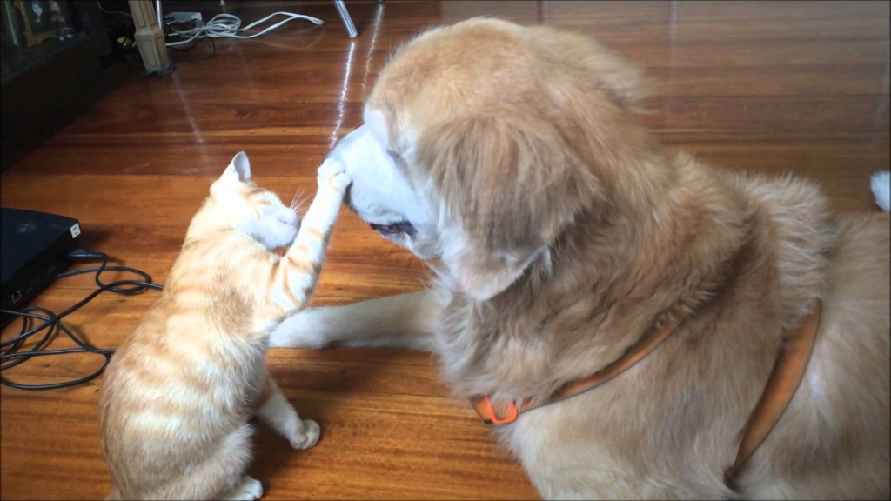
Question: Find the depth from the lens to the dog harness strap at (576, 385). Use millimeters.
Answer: about 847 mm

